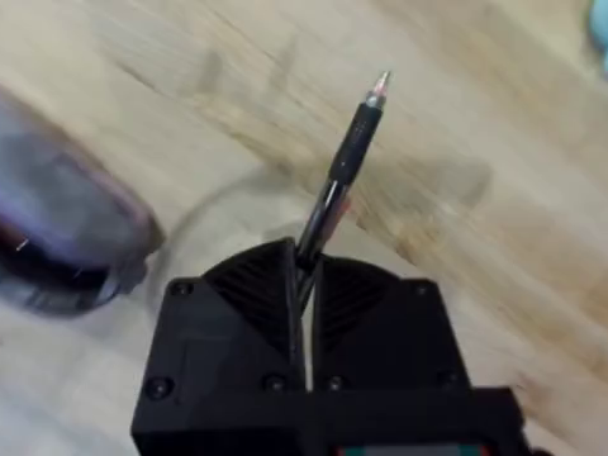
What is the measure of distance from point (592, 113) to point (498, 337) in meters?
0.180

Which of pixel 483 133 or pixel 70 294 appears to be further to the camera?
pixel 483 133

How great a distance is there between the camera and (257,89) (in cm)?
31.7

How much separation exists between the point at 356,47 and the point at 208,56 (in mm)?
102

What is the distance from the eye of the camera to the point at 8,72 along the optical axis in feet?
0.994

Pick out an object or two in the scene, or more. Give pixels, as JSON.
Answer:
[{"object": "pen", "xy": [341, 177]}]

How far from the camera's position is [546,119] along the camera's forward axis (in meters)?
0.338

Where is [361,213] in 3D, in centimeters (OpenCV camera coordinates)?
(4.1, -1.1, 33.5)

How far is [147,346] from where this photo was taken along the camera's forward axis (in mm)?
333

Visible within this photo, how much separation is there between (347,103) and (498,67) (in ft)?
0.365

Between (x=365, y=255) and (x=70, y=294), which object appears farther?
(x=365, y=255)

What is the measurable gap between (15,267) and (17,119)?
9.4cm

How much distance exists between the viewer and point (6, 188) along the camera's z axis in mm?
218

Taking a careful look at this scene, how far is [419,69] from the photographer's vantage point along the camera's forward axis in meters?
0.325

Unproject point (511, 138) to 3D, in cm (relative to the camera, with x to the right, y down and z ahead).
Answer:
(15.0, -6.5, 33.7)

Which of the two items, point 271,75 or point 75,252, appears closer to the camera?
point 75,252

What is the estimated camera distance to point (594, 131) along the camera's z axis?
342 millimetres

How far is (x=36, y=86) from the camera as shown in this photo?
305 mm
